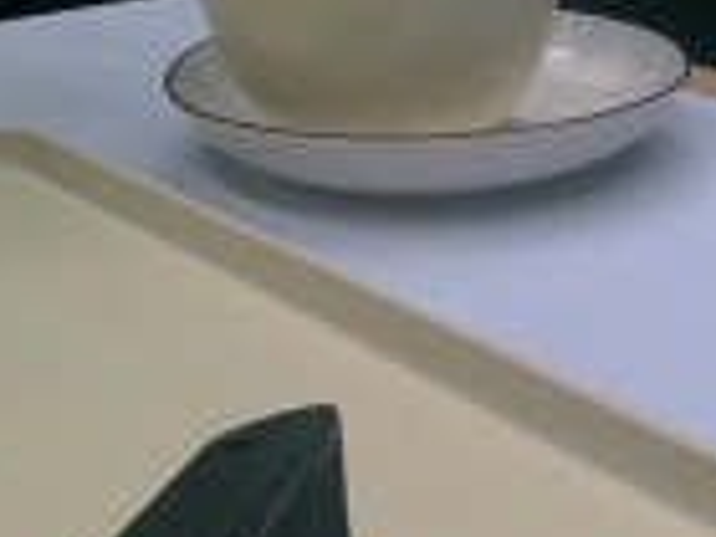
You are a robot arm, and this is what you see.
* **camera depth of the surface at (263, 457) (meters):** 0.089
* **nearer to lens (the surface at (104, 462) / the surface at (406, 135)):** surface at (104, 462)
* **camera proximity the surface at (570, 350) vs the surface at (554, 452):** surface at (554, 452)
